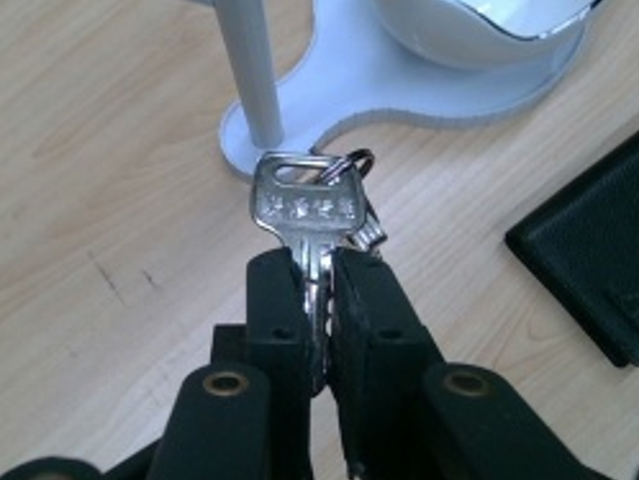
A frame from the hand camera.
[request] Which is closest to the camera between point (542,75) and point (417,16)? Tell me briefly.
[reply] The nearer one is point (417,16).
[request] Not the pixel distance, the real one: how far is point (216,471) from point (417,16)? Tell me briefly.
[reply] My estimate is 27.5 cm.
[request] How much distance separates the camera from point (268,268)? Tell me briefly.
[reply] Roughly 11.3 cm.
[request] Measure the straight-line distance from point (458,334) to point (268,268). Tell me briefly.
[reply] They're about 22.7 cm apart.
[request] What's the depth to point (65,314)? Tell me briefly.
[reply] About 31.8 cm.
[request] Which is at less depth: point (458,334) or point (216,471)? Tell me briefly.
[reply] Point (216,471) is in front.
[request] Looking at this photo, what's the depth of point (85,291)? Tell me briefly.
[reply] Its depth is about 32.2 cm.
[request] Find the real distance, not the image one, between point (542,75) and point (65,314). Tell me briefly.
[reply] roughly 31.7 cm
